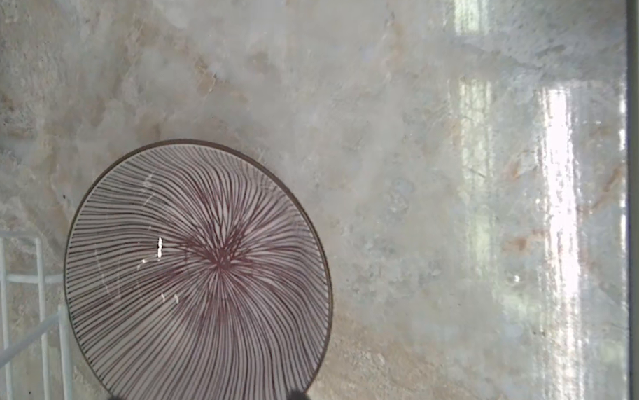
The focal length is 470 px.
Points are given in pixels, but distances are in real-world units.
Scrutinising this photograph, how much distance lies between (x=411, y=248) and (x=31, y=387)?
231 mm

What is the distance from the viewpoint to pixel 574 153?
0.221 metres

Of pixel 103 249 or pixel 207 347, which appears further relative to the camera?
pixel 207 347

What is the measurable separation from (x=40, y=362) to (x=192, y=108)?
17.2cm

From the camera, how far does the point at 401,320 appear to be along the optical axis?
0.238 meters

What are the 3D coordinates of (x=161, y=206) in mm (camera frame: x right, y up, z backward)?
(-77, -3, -216)

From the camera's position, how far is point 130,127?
23.4 centimetres

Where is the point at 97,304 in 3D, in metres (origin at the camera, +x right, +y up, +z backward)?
(-0.100, -0.045, -0.199)

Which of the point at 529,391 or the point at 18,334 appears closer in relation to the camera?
the point at 529,391

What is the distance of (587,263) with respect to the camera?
22.8 cm

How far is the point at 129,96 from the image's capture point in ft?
0.760

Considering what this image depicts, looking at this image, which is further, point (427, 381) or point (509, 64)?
point (427, 381)

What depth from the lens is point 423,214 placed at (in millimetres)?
230

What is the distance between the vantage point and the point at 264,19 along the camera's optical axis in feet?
0.726

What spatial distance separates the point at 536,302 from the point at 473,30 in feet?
0.359

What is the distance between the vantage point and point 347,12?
0.219m

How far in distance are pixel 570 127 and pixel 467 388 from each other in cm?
11.3

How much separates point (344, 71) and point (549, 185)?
9.3 cm

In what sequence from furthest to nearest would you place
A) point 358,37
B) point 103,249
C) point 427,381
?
point 427,381 → point 358,37 → point 103,249

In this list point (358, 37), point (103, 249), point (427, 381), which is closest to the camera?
point (103, 249)

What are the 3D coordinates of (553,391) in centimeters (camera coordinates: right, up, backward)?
(9.1, -7.2, -23.7)

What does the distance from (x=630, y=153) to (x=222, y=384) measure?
0.186m

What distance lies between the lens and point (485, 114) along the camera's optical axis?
0.221 meters
